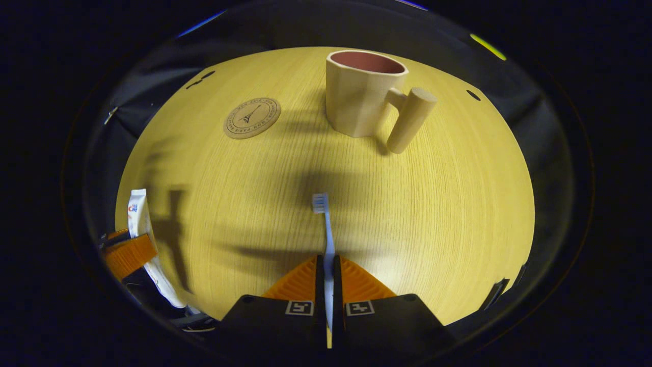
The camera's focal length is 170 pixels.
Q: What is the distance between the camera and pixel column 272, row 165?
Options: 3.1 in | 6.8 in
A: 6.8 in
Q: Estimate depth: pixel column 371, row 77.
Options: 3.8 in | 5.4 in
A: 3.8 in
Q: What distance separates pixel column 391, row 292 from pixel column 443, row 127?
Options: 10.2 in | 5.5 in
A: 10.2 in
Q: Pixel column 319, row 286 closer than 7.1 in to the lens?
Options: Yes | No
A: Yes
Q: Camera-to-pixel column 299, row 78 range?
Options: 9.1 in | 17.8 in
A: 9.1 in
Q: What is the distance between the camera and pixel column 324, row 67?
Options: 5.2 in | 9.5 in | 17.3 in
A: 9.5 in
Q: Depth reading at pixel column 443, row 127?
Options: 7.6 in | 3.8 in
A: 7.6 in
